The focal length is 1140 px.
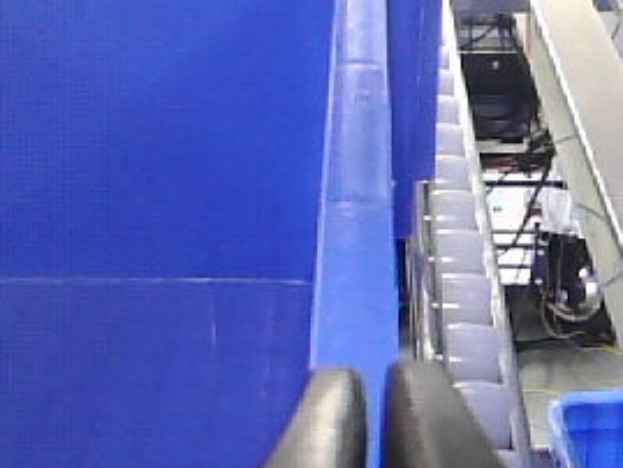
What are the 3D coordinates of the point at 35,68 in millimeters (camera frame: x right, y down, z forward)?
(-103, -62, 432)

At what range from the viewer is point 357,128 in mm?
260

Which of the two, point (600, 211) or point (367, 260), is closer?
point (367, 260)

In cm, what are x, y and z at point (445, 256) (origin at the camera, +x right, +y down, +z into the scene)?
(6.1, 1.0, 51.4)

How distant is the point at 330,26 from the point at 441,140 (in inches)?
8.11

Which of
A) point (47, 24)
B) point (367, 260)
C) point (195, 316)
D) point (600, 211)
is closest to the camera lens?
point (367, 260)

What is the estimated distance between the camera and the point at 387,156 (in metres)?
0.250

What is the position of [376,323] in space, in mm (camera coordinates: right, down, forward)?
(11, 15, 196)

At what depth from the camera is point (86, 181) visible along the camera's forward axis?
1.497 feet

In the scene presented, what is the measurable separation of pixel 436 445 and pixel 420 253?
0.432 metres

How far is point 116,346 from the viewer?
0.445 m

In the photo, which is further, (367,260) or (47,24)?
(47,24)

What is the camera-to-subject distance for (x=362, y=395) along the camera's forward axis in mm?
108

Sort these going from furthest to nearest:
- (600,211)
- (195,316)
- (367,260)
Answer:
(600,211), (195,316), (367,260)

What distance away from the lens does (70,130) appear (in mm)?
445

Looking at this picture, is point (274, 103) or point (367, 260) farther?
point (274, 103)

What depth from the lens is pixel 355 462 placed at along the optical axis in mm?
97

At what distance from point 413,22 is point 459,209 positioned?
0.126 m

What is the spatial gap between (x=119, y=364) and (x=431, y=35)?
0.609 ft

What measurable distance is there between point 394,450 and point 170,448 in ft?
1.002

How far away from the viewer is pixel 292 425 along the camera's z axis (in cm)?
10.0

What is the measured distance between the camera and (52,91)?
1.433ft

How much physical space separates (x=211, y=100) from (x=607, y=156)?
0.653 ft
